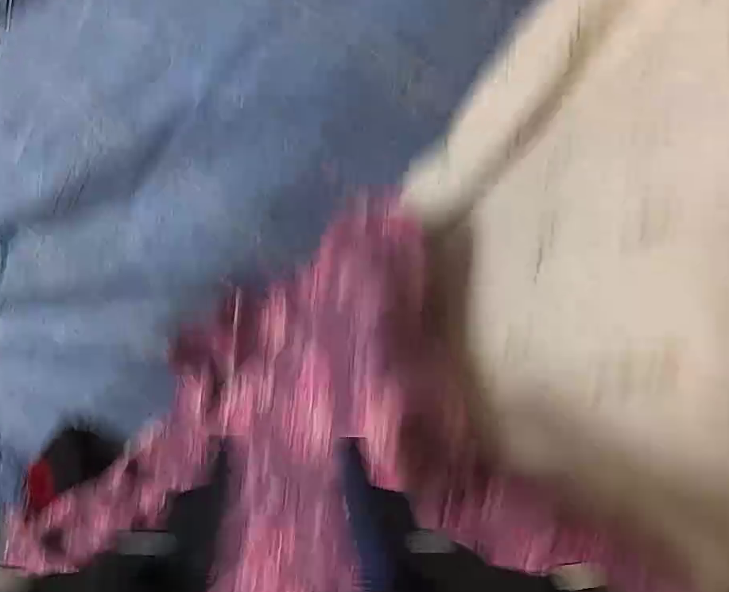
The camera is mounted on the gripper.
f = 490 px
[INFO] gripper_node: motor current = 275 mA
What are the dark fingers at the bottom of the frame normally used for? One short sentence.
They're used to grasp and hold objects.
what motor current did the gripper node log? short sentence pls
The gripper node logged a motor current of 275 mA.
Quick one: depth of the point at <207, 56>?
0.301 m.
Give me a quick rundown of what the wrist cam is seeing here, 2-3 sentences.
The frame is heavily motion-blurred and mostly filled with fabric: blue at upper left, cream at right, and a mottled pink piece in the lower middle. Dark gripper fingers show along the bottom edge. There's also a small black and red item at lower left that's too blurred to identify.
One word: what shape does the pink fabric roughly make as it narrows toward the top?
Triangular
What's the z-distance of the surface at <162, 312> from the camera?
0.398 m.
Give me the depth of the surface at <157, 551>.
0.076 m.
